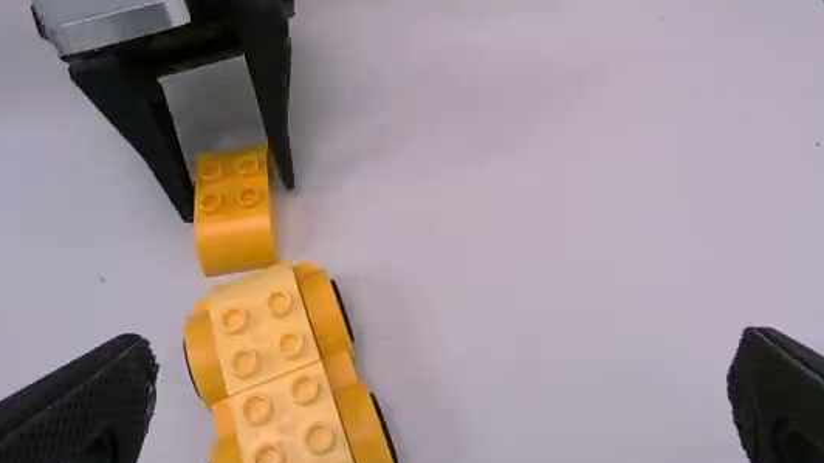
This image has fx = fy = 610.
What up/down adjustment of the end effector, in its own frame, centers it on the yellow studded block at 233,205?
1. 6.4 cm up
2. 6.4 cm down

2

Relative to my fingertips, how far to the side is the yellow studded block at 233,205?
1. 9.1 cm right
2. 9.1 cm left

2

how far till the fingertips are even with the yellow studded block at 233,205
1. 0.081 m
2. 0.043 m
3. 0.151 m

3

